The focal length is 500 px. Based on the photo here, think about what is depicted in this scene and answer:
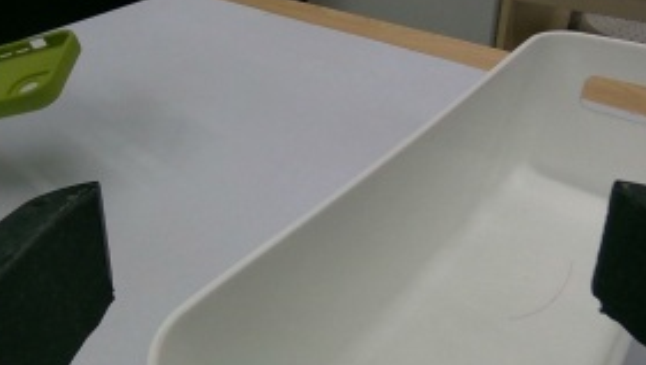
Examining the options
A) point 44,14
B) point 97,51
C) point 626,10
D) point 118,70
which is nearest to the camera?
point 118,70

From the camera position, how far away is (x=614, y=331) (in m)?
0.234

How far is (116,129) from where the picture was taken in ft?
1.335

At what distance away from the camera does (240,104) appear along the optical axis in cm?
42.9

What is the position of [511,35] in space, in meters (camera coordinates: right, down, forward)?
(0.588, -0.462, 1.565)

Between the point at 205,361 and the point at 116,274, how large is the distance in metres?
0.146

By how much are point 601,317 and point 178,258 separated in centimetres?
21.9

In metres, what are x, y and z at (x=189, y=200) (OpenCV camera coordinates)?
(-0.088, 0.012, 0.327)

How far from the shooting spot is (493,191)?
0.306 meters

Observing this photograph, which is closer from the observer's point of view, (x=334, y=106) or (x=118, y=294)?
(x=118, y=294)

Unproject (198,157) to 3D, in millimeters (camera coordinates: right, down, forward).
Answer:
(-92, -19, 368)

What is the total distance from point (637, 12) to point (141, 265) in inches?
57.07

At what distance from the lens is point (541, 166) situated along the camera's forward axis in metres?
0.319

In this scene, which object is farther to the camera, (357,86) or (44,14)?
(44,14)

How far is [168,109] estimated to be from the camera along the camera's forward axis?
429 mm

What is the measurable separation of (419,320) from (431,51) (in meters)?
0.365

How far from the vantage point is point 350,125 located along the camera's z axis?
392mm

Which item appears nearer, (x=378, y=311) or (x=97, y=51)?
(x=378, y=311)

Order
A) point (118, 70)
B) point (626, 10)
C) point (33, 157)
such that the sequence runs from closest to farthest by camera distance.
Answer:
point (33, 157), point (118, 70), point (626, 10)

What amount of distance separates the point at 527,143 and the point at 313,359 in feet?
0.637

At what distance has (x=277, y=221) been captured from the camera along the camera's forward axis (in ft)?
1.006

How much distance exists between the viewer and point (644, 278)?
8.5 cm

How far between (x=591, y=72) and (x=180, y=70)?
1.205 feet
